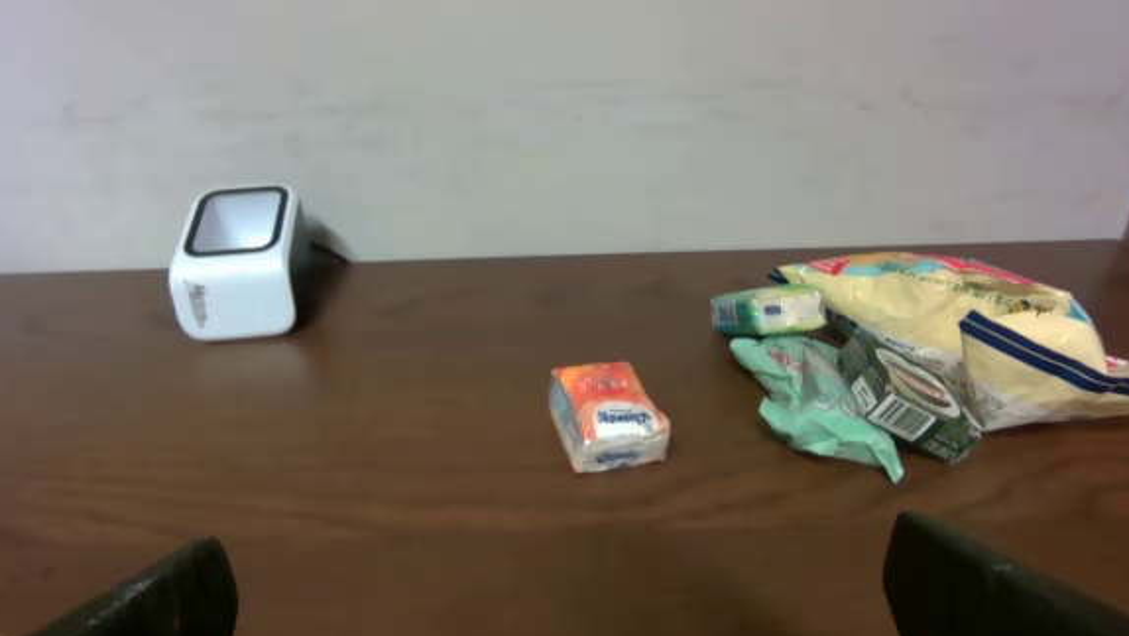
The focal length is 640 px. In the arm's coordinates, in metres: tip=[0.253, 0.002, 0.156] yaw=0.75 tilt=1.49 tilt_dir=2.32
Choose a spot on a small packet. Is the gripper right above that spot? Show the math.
Small packet: at (604, 414)
Where the gripper would land: below the picture
Offset right in the picture ≈ 0.028 m
Offset up in the picture ≈ 0.228 m
Picture right, in the arm's axes = (cos(yaw), sin(yaw)) = (cos(0.75), sin(0.75)) = (0.732, 0.682)
Picture up, in the arm's axes = (-sin(yaw), cos(yaw)) = (-0.682, 0.732)
Move = offset right × picture right + offset up × picture up = 0.028 × (0.732, 0.682) + 0.228 × (-0.682, 0.732) = (-0.135, 0.186) m
New position = tip + move = (0.253, 0.002) + (-0.135, 0.186) = (0.118, 0.188) m
Length of the move = √((-0.135)² + 0.186²) = 0.230 m
Lined up (within 0.02 m)? 0.230 ≥ 0.02, so no
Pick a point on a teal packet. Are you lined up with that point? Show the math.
Teal packet: at (811, 414)
Where the gripper would land: below the picture
Offset right in the picture ≈ 0.147 m
Offset up in the picture ≈ 0.235 m
Picture right, in the arm's axes = (cos(yaw), sin(yaw)) = (cos(0.75), sin(0.75)) = (0.732, 0.682)
Picture up, in the arm's axes = (-sin(yaw), cos(yaw)) = (-0.682, 0.732)
Move = offset right × picture right + offset up × picture up = 0.147 × (0.732, 0.682) + 0.235 × (-0.682, 0.732) = (-0.053, 0.272) m
New position = tip + move = (0.253, 0.002) + (-0.053, 0.272) = (0.200, 0.274) m
Length of the move = √((-0.053)² + 0.272²) = 0.277 m
Lined up (within 0.02 m)? 0.277 ≥ 0.02, so no
